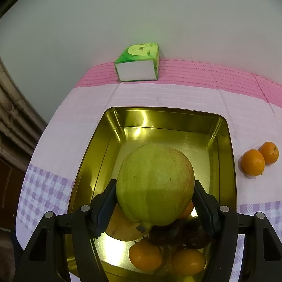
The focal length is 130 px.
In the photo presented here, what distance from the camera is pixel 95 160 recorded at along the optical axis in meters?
0.177

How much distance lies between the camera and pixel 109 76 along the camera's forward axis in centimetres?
34.6

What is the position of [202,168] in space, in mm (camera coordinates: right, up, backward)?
(85, -38, -169)

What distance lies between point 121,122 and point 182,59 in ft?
0.966

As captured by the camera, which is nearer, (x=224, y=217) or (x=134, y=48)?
(x=224, y=217)

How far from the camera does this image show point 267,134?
173 mm

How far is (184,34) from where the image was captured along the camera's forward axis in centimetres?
27.1

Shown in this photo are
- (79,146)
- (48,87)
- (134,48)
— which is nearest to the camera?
(79,146)

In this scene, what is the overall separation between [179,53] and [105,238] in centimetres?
46.4

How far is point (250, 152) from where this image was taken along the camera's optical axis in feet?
0.456

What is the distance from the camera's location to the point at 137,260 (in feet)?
0.315

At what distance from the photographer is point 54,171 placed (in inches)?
8.12

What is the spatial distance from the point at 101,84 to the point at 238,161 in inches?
13.98

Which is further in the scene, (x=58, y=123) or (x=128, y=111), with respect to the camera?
(x=58, y=123)

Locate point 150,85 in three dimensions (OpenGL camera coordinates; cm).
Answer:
(1.9, 12.7, -28.8)

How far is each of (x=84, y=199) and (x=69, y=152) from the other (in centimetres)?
10.8

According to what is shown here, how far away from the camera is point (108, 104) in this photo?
0.894 feet
